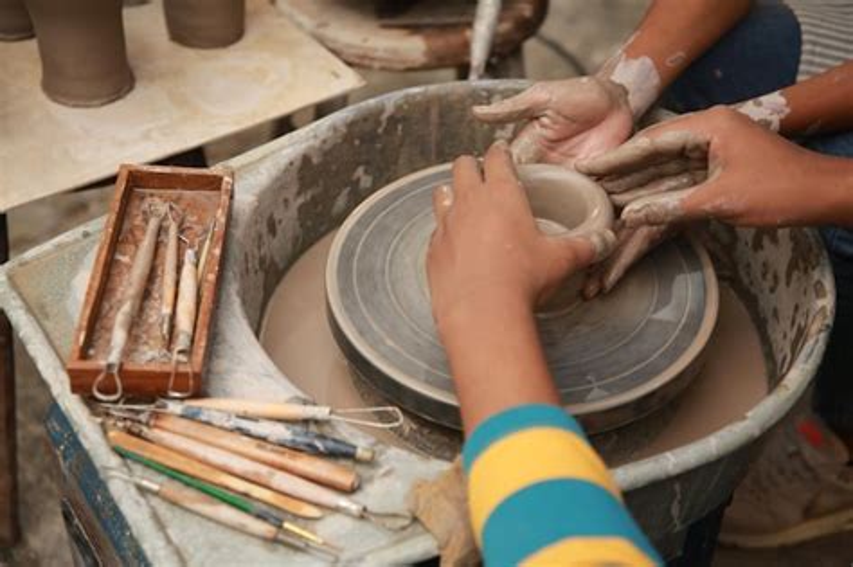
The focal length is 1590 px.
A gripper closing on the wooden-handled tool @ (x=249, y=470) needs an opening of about 0.012 m.
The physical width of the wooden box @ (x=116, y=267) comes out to 0.091 m.
